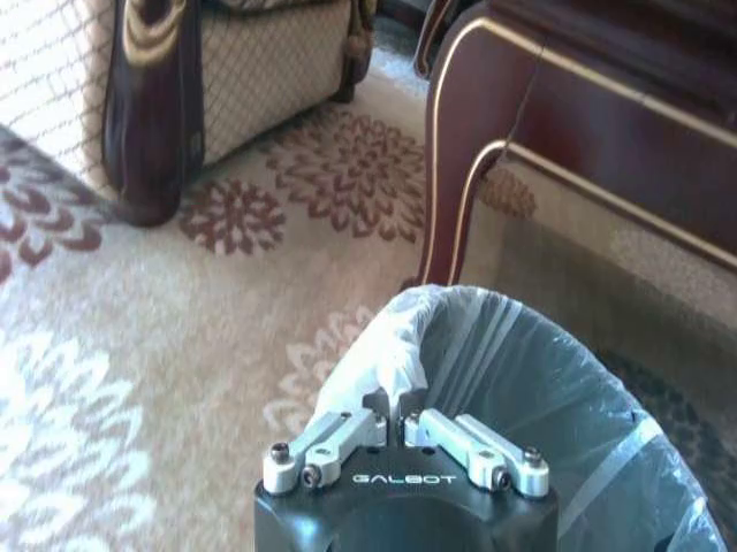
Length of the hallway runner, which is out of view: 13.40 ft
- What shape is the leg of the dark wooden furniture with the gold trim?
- It is gently curved.
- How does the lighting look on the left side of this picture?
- Very bright and washed out
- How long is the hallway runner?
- The hallway runner is 13.40 ft long.
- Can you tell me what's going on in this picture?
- A robot gripper is pinching the edge of a clear plastic bag lining a bin, on a patterned carpet beside dark wooden furniture with gold trim.
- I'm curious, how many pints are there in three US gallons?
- There are 24 US pints in three US gallons.
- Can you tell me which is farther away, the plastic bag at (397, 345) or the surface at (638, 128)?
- The surface at (638, 128)
